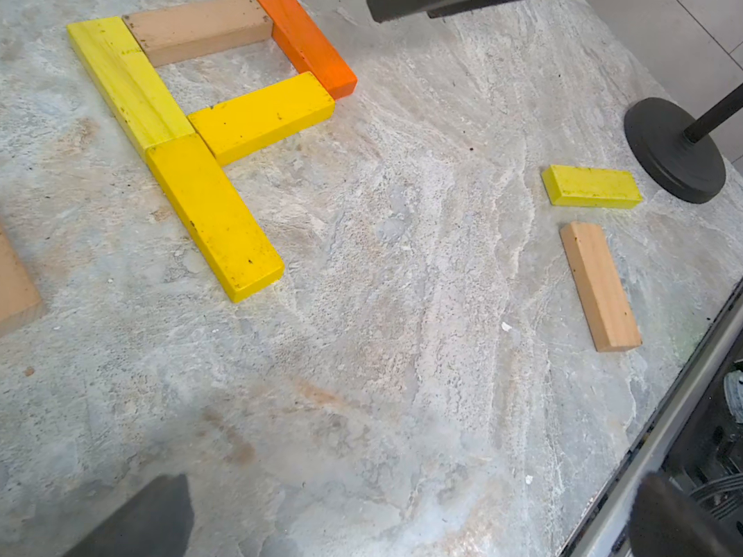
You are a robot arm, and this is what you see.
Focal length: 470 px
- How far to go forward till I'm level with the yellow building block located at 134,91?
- ~20.1 centimeters
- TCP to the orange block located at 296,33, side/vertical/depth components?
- Left by 7.9 centimeters, up by 5.2 centimeters and forward by 28.8 centimeters
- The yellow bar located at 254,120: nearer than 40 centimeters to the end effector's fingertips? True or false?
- True
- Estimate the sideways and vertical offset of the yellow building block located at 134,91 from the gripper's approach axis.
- Left by 15.3 centimeters and up by 3.3 centimeters
